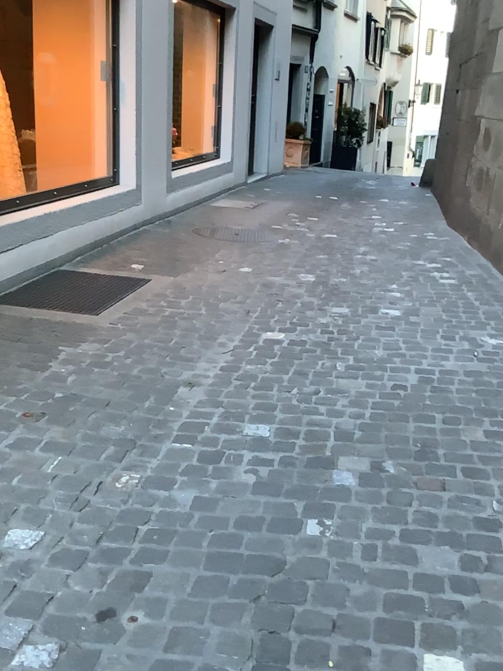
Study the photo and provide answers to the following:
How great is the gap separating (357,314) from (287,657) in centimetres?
288

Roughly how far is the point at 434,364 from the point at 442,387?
0.97 ft

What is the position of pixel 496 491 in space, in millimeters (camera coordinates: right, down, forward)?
(771, 492, 2572)

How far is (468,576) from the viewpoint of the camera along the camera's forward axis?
83.8 inches

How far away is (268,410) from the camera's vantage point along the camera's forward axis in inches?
126

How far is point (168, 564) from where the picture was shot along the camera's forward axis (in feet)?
7.22

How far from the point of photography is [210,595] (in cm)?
206

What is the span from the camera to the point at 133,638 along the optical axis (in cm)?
190

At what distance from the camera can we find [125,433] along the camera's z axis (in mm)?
2983

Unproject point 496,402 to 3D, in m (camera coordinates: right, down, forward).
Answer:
(0.98, 0.27, 3.28)

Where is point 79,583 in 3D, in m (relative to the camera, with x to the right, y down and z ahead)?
(-0.44, 0.64, 2.11)

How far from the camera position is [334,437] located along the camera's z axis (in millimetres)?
2978

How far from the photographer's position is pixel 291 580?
212cm

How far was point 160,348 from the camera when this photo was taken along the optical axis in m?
3.89

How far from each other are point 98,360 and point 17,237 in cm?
151
